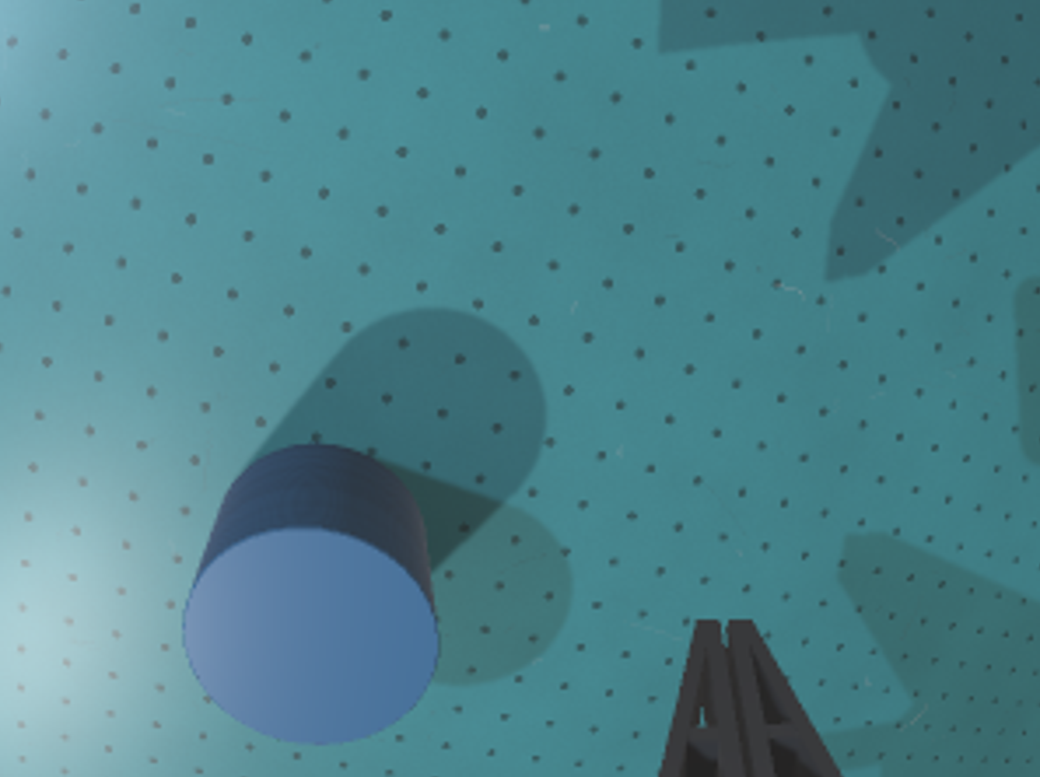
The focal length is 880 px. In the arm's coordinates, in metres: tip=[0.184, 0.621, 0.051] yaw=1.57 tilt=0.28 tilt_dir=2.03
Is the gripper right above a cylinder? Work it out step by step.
Cylinder: at (313, 600)
Spot straight below the gripper: (607, 471)
Error right in the image ≈ -0.052 m
Error up in the image ≈ -0.001 m
Image right, in the arm's axes = (cos(yaw), sin(yaw)) = (cos(1.57), sin(1.57)) = (0.001, 1.000)
Image up, in the arm's axes = (-sin(yaw), cos(yaw)) = (-1.000, 0.001)
Move = error right * image right + error up * image up = -0.052 * (0.001, 1.000) + (-0.001) * (-1.000, 0.001) = (0.001, -0.052) m
Goal = tip + move = (0.184, 0.621) + (0.001, -0.052) = (0.185, 0.569) m
Distance to move = sqrt(0.001^2 + (-0.052)^2) = 0.052 m
Lined up (within 0.02 m)? 0.052 >= 0.02, so no
